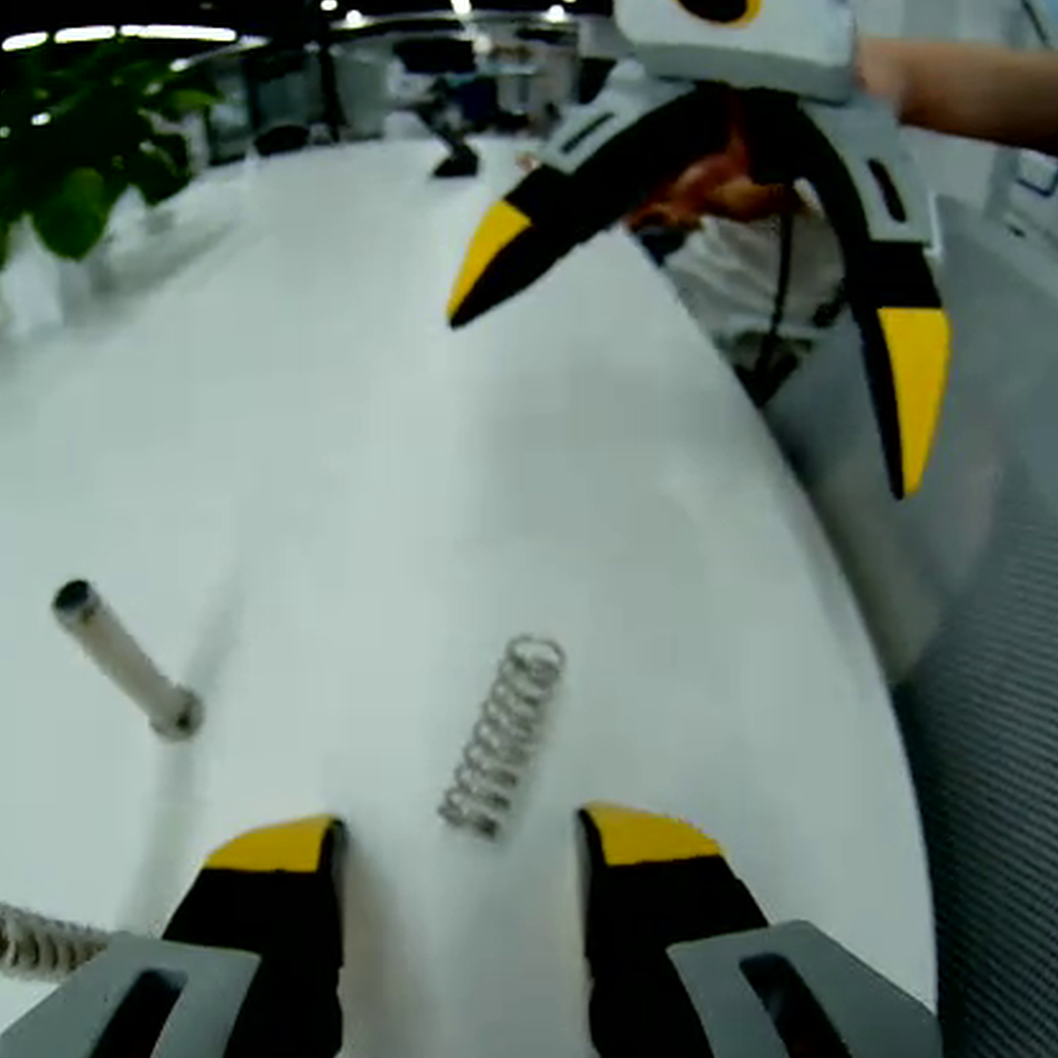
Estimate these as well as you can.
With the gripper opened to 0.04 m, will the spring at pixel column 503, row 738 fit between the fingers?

yes

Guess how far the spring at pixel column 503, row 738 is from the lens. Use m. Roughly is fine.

It's roughly 0.13 m from the lens.

